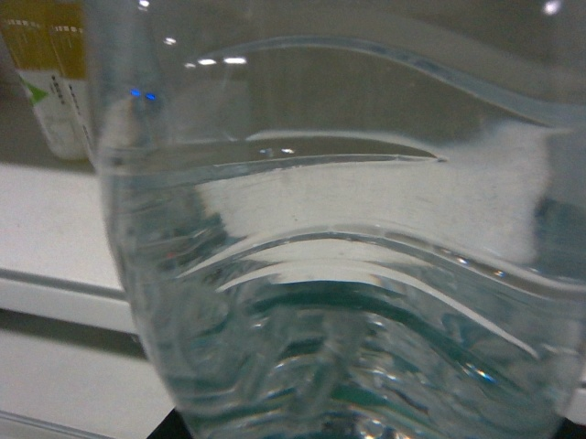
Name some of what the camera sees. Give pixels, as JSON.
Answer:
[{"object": "clear ribbed water bottle", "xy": [348, 273]}]

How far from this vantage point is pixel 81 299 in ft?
0.871

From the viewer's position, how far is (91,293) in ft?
0.857

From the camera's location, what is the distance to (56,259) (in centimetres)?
28.1
